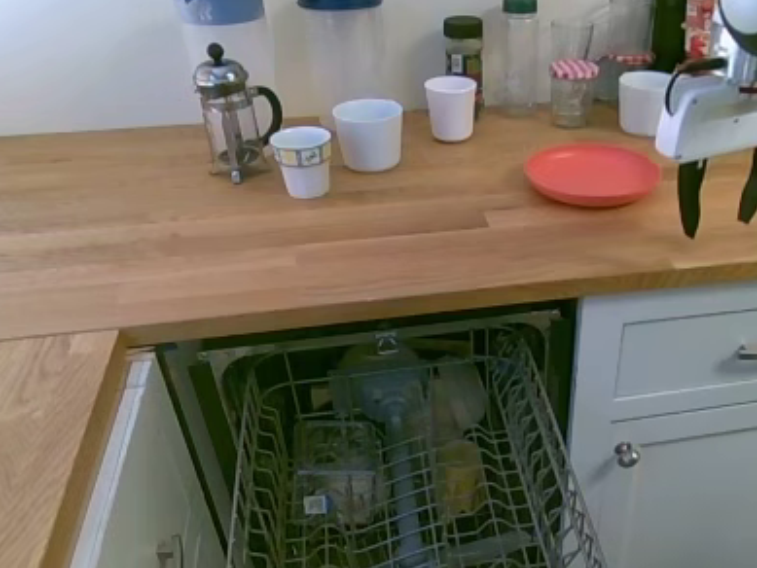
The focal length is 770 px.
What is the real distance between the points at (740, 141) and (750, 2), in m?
0.212
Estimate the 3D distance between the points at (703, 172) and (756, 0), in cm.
22.6
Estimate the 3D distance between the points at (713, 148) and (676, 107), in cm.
6.9
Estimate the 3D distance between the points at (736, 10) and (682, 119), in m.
0.141
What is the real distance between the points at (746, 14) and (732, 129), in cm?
18.6
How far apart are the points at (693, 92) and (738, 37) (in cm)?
10.6
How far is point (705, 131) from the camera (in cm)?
77.9
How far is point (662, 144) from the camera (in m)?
0.783
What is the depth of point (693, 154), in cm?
78.9
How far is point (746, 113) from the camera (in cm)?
79.2
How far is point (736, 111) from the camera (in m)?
0.788
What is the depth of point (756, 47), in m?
0.637
